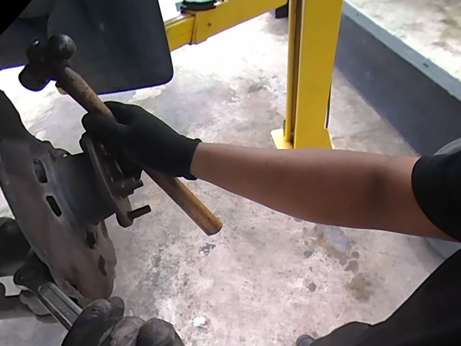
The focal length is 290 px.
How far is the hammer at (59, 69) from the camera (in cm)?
39.9
